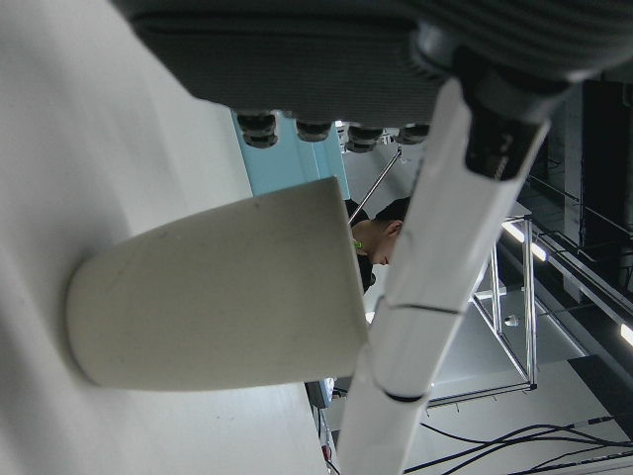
distance from camera to the spot at (x=539, y=96) (millimetres)? Leave out the unit.

87

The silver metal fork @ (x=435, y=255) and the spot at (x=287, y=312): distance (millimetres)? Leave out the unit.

silver metal fork not found

Locate the desk with one point.

(x=60, y=149)

Give a pixel on the beige cup, and its distance along the optical axis in millimetres.

(x=217, y=296), 150 millimeters

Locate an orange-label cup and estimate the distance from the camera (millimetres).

not visible

